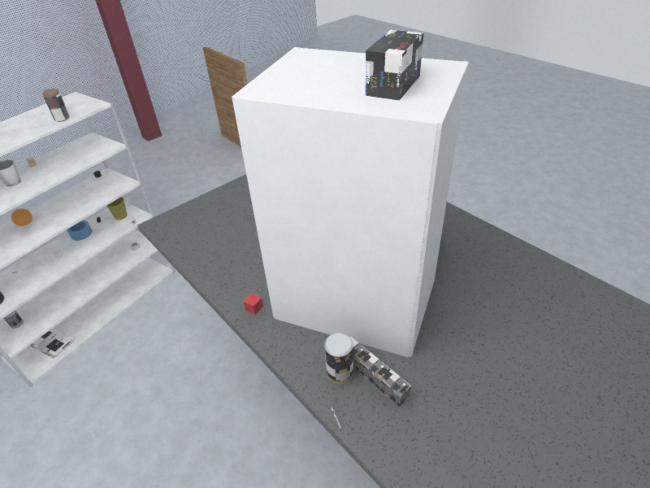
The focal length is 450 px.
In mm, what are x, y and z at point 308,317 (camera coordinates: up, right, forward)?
(-195, -44, 1202)

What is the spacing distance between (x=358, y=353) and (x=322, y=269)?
0.227 meters

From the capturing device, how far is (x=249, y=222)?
160.0 centimetres

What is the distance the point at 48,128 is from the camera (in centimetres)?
182.2

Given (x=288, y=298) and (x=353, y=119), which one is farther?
(x=288, y=298)

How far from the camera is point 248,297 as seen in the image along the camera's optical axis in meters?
1.281

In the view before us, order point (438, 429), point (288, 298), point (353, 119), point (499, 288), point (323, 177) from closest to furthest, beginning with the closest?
point (353, 119)
point (323, 177)
point (438, 429)
point (288, 298)
point (499, 288)

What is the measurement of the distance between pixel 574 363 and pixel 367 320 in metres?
0.516

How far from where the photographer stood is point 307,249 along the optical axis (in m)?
1.034

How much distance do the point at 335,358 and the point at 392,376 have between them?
14.1 cm

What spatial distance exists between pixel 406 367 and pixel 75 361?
1.804 metres

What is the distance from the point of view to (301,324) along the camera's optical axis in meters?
1.236

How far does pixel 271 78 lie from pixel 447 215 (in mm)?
881

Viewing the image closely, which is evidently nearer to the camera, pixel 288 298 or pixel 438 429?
pixel 438 429

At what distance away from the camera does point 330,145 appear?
2.737 feet

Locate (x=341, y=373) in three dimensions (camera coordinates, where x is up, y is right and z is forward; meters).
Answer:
(-0.304, 0.039, 1.067)

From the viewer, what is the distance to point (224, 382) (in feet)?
6.841

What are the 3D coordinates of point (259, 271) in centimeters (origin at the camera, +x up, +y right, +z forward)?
(-8.5, -20.3, 141.1)

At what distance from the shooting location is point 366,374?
1098 millimetres

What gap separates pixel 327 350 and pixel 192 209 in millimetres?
893

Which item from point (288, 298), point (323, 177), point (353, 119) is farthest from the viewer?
point (288, 298)

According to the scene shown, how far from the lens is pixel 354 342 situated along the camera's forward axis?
112.9cm

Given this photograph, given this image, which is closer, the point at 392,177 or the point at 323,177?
the point at 392,177
